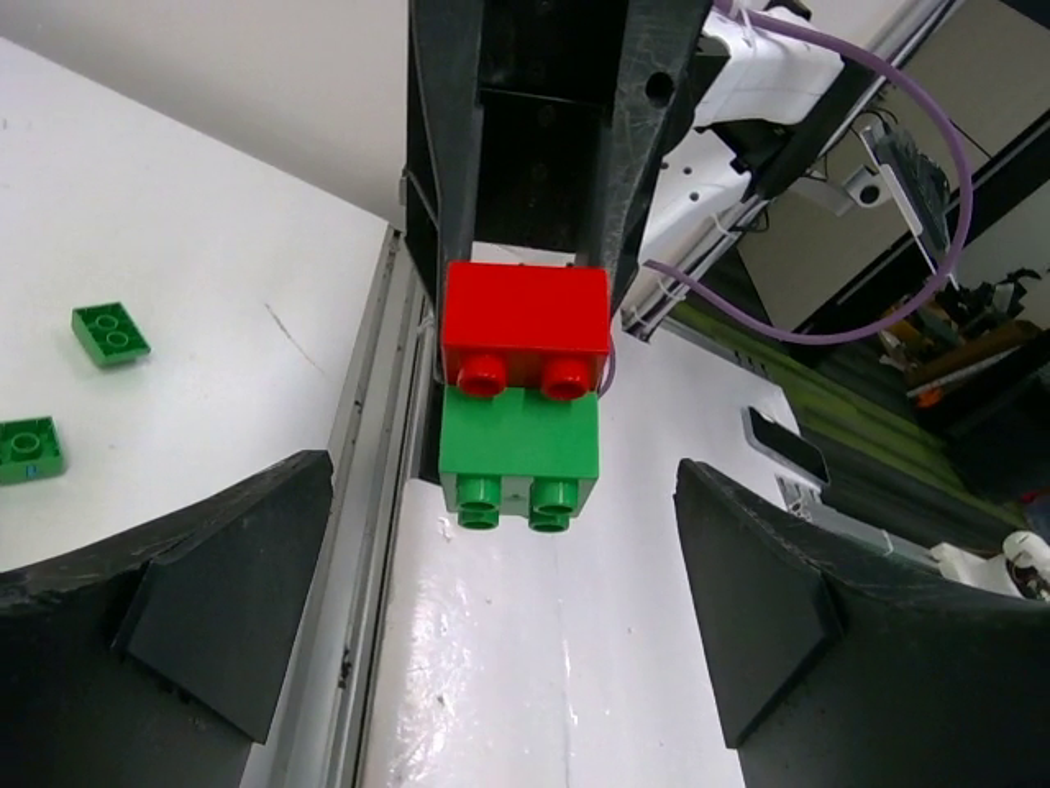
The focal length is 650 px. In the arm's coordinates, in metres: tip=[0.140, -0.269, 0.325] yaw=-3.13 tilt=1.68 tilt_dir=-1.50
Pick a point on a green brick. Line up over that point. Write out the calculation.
Green brick: at (517, 453)
Going straight down, the gripper lands at: (498, 472)
Offset right in the picture: about -0.005 m (measured in the arm's xy plane; from this camera angle, the point appears right of the landing spot)
Offset up in the picture: about -0.010 m (measured in the arm's xy plane; from this camera angle, the point appears above the landing spot)
Picture right, in the arm's axes = (cos(yaw), sin(yaw)) = (cos(-3.13), sin(-3.13)) = (-1.000, -0.012)
Picture up, in the arm's axes = (-sin(yaw), cos(yaw)) = (0.012, -1.000)
Move = offset right * picture right + offset up * picture up = -0.005 * (-1.000, -0.012) + (-0.010) * (0.012, -1.000) = (0.005, 0.010) m
Target = tip + move = (0.140, -0.269) + (0.005, 0.010) = (0.145, -0.259) m
Length of the move = sqrt(0.005^2 + 0.010^2) = 0.011 m
Lined up before moving (within 0.02 m)? 0.011 < 0.02, so yes
